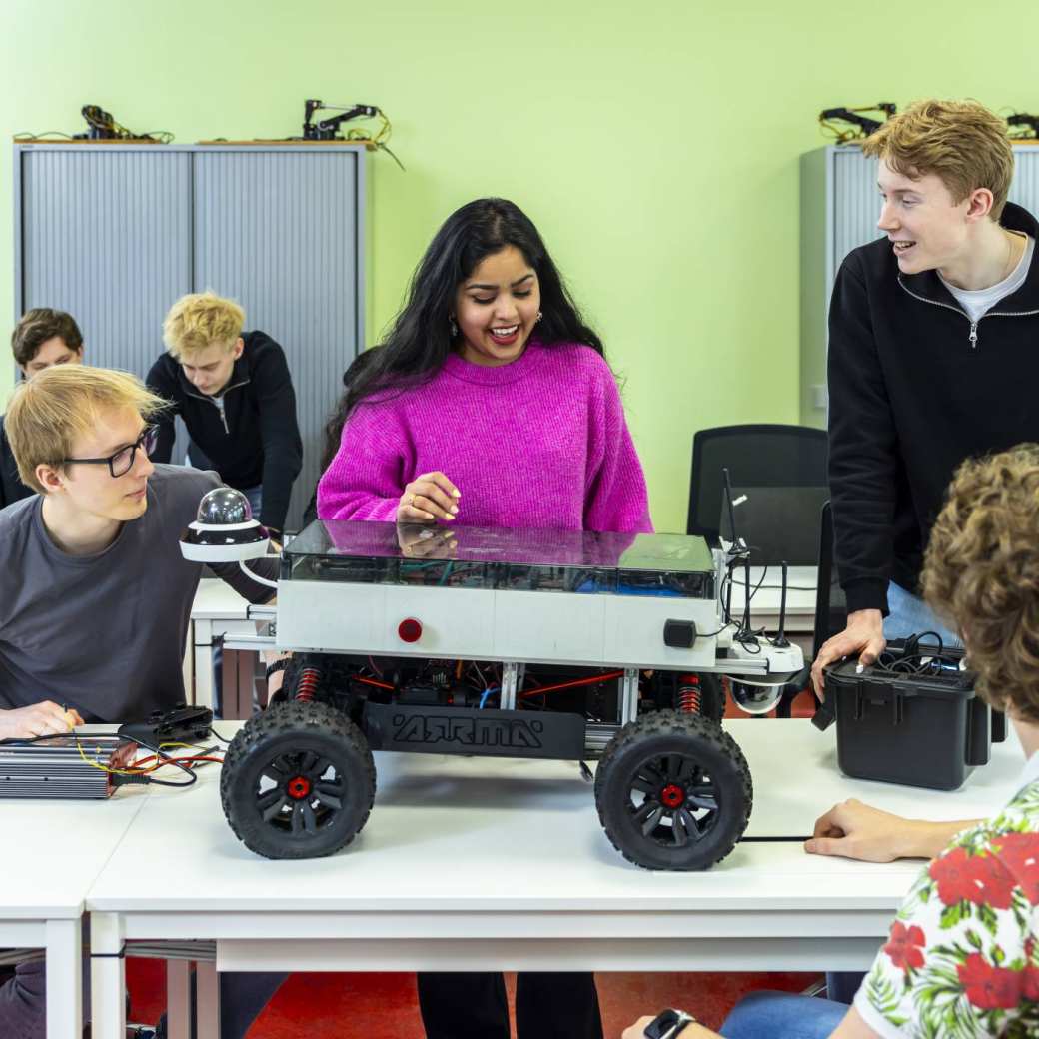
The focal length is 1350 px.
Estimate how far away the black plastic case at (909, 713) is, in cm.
176.6
